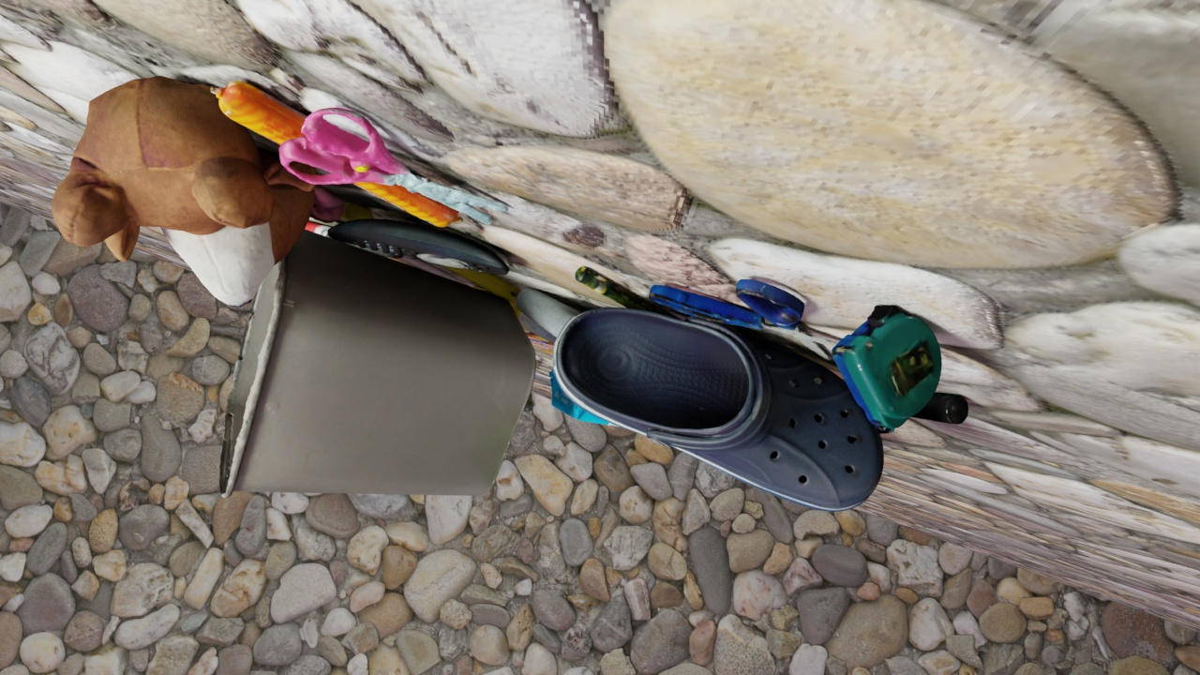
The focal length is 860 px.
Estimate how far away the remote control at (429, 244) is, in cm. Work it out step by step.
Edge pixels: (328, 230), (506, 262)
Real span parallel to the image plane ≈ 13.7 cm
Span in pixels = sqrt((506 - 328)^2 + (262 - 230)^2) = 181 px
Distance from the camera = focal length * real span / span in pixels = 860 * 13.7 / 181 = 65.1 cm
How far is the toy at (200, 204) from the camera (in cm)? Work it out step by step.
Edge pixels: (77, 143), (304, 232)
Real span parallel to the image plane ≈ 15.8 cm
Span in pixels = sqrt((304 - 77)^2 + (232 - 143)^2) = 244 px
Distance from the camera = focal length * real span / span in pixels = 860 * 15.8 / 244 = 55.7 cm
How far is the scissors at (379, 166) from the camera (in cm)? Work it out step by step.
Edge pixels: (279, 156), (507, 207)
Real span parallel to the image plane ≈ 13.4 cm
Span in pixels = sqrt((507 - 279)^2 + (207 - 156)^2) = 234 px
Distance from the camera = focal length * real span / span in pixels = 860 * 13.4 / 234 = 49.2 cm
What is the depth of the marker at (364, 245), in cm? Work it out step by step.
Edge pixels: (307, 223), (404, 254)
Real span parallel to the image plane ≈ 9.7 cm
Span in pixels = sqrt((404 - 307)^2 + (254 - 223)^2) = 102 px
Distance from the camera = focal length * real span / span in pixels = 860 * 9.7 / 102 = 81.8 cm
